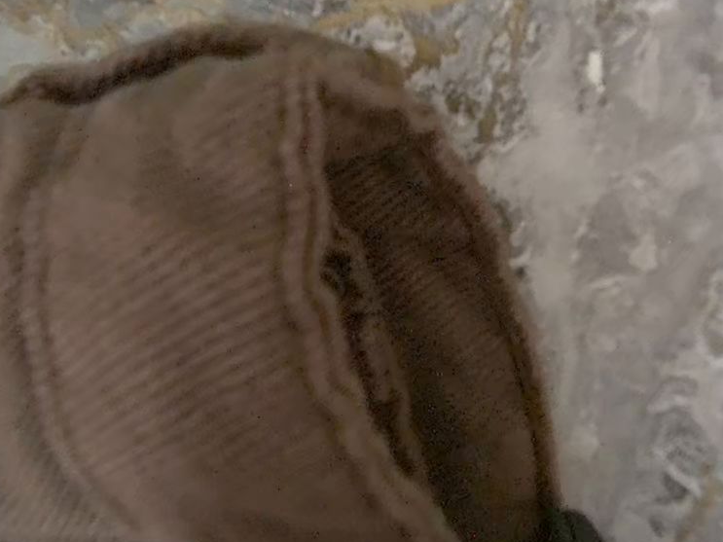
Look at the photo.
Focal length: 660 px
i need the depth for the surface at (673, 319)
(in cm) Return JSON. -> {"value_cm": 8.7}
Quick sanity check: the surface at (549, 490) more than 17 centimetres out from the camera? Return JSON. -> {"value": false}
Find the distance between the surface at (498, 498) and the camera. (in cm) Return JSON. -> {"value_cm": 9.3}
